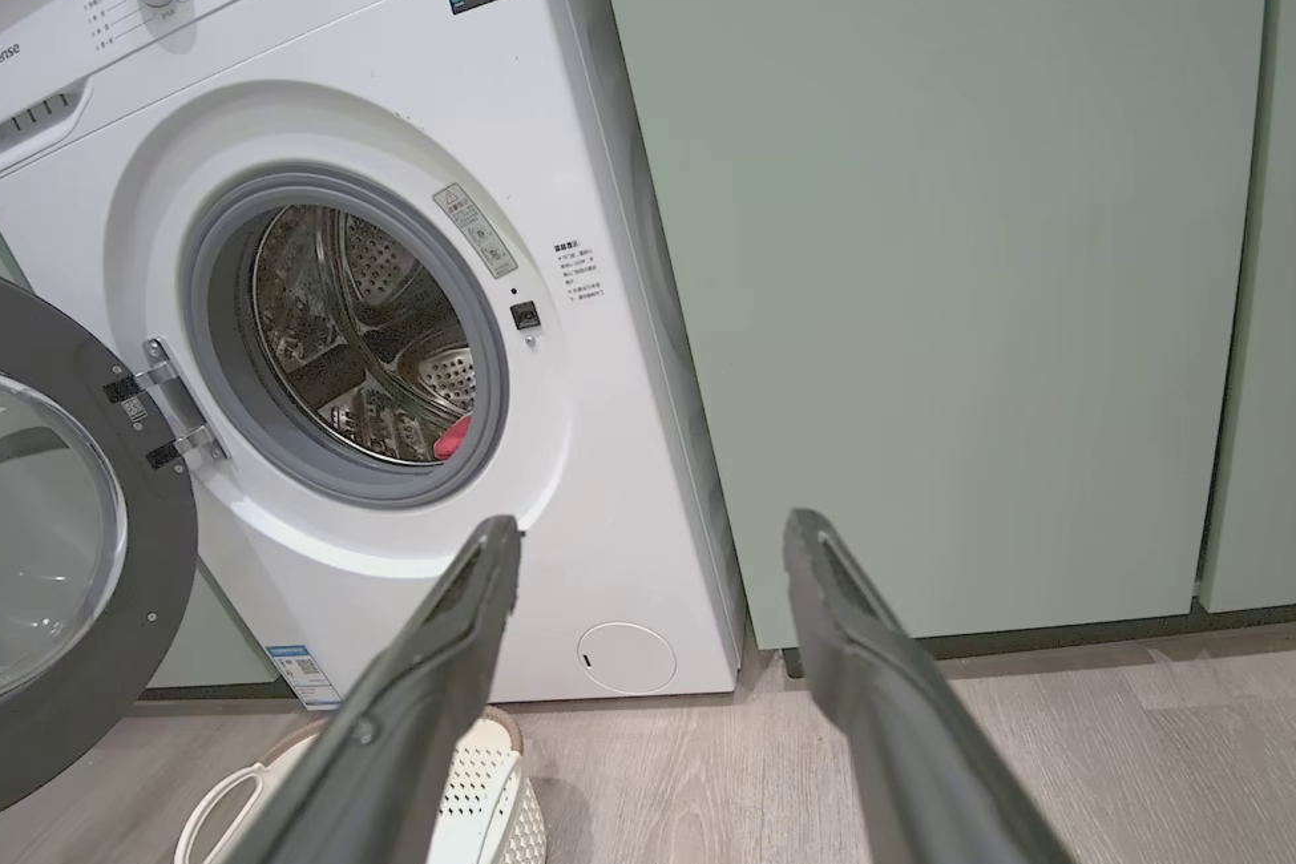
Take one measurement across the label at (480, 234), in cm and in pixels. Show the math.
Physical size: about 8.6 cm
Opposite edges: (444, 188), (508, 271)
Size in the image = sqrt((508 - 444)^2 + (271 - 188)^2) = 105 px
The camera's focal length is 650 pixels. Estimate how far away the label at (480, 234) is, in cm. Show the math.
Distance from the camera = focal length * physical size / size in the image = 650 * 8.6 / 105 = 53.2 cm
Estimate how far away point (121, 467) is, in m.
0.606
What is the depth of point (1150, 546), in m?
0.591
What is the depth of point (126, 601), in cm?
60.5
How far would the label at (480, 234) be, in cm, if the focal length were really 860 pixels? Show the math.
Distance from the camera = focal length * physical size / size in the image = 860 * 8.6 / 105 = 70.4 cm
